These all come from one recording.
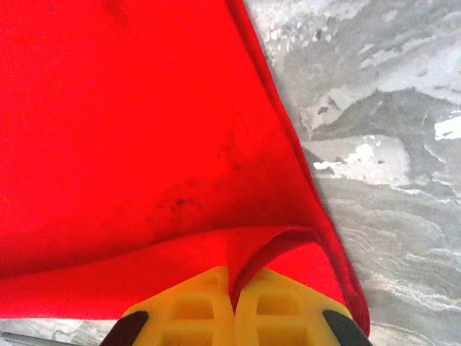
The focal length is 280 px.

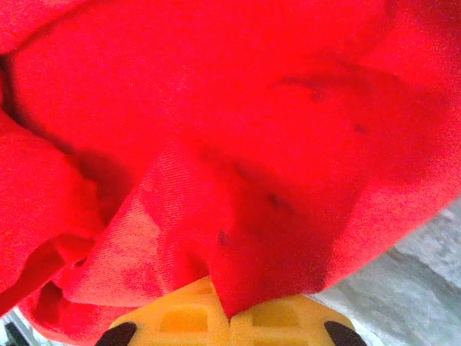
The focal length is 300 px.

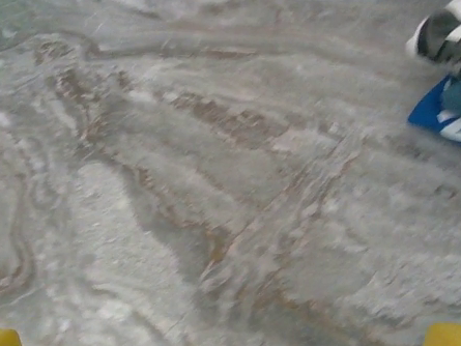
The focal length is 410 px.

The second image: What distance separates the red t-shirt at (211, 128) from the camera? About 10.3cm
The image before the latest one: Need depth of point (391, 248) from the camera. About 7.7cm
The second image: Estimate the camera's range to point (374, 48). About 7.1cm
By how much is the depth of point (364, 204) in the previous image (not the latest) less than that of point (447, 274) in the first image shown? 3.5cm
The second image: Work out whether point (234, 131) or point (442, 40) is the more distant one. Point (234, 131)
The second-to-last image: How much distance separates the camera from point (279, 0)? About 8.0cm
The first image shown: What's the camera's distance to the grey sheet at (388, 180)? About 9.6cm
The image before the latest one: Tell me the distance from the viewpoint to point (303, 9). About 7.7cm
